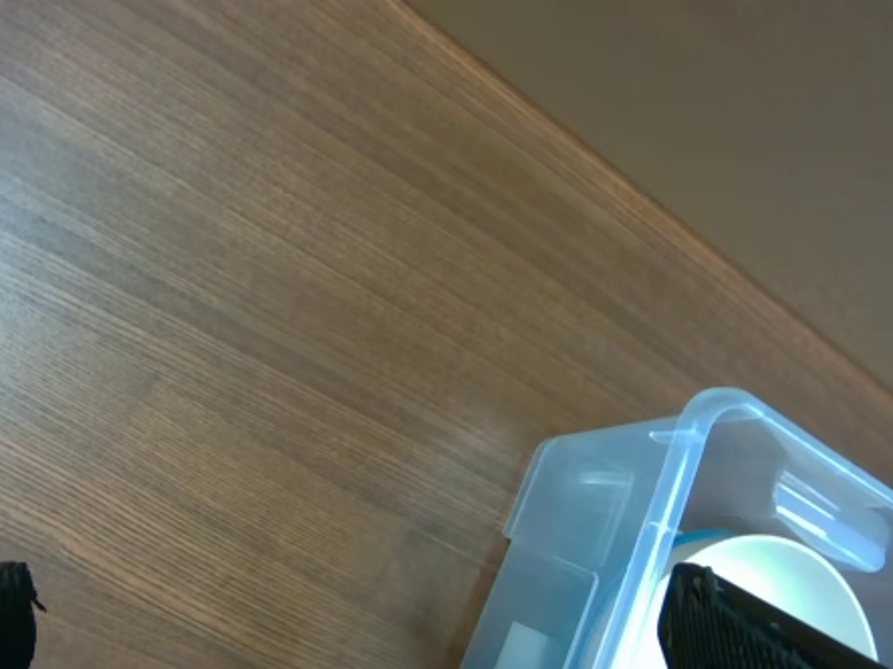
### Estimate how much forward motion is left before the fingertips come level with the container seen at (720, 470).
Around 22.7 cm.

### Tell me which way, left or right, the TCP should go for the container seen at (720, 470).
Right.

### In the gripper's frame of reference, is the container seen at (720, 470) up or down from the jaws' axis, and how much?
Down by 13.9 cm.

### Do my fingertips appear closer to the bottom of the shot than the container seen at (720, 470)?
Yes.

